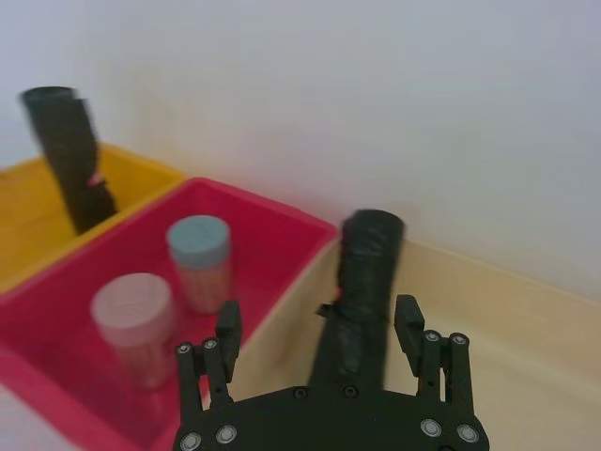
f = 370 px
Prompt: I want to know how far the spot at pixel (223, 46) is from the camera.
Response: 351 mm

Prompt: What is the depth value of the spot at pixel (176, 219)?
Response: 386 mm

Prompt: Can you tell how far the roll at pixel (362, 283) is from the camera?
Response: 265 mm

